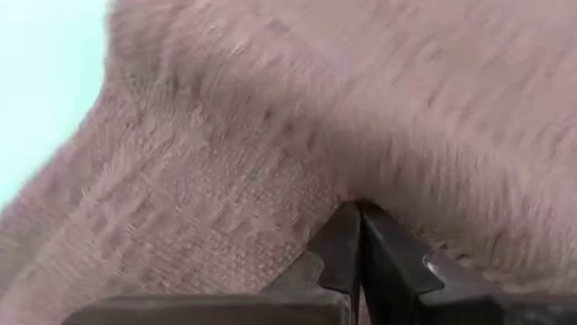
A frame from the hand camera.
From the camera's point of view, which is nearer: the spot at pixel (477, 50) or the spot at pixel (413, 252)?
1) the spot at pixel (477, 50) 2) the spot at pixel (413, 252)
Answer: 2) the spot at pixel (413, 252)
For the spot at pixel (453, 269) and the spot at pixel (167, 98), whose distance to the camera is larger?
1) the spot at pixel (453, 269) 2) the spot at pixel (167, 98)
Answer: 2) the spot at pixel (167, 98)
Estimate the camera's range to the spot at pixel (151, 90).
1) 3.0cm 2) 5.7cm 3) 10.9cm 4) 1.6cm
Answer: 3) 10.9cm
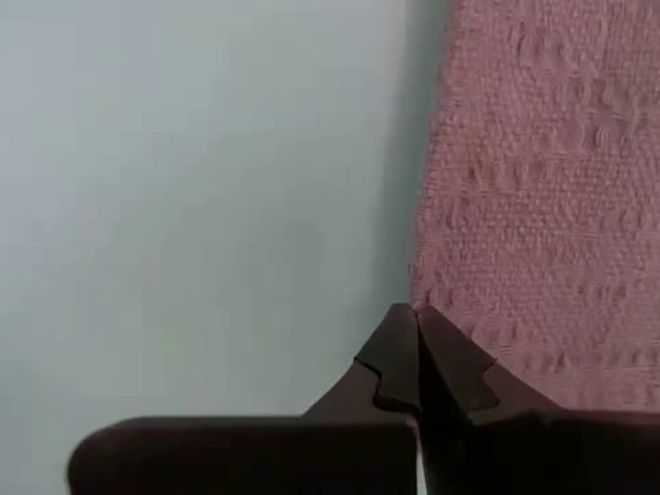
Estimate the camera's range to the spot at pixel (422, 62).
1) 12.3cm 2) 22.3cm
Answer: 1) 12.3cm
